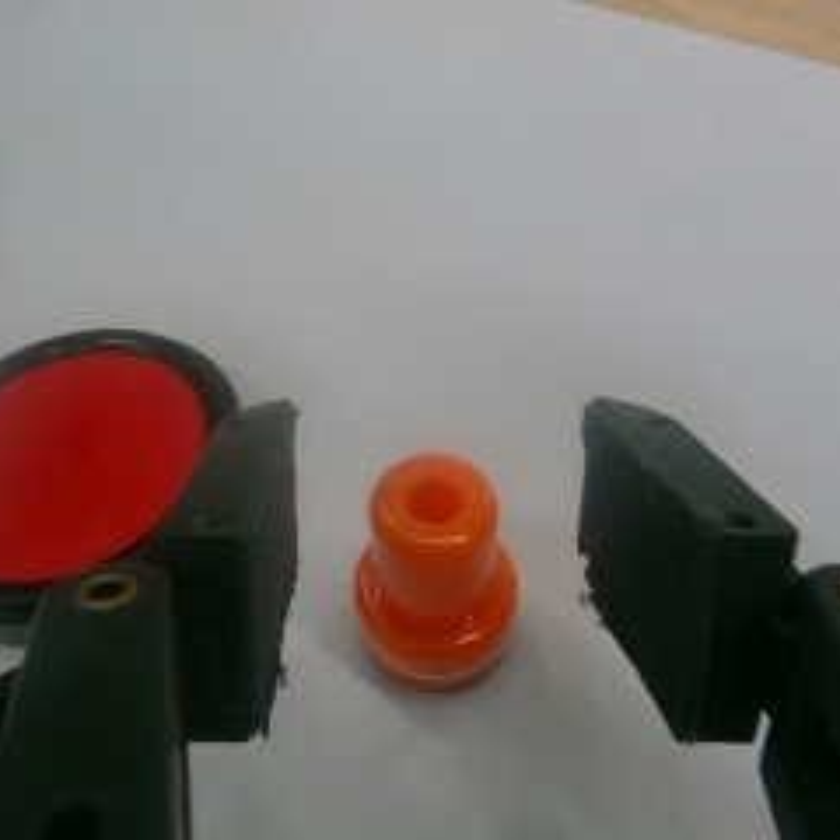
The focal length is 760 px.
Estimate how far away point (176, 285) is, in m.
0.197
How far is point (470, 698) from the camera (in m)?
0.122
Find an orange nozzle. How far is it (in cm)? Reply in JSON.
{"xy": [432, 579], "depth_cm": 10.7}
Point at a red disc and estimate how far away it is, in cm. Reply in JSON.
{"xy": [61, 463], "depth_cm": 14.7}
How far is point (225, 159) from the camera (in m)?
0.233
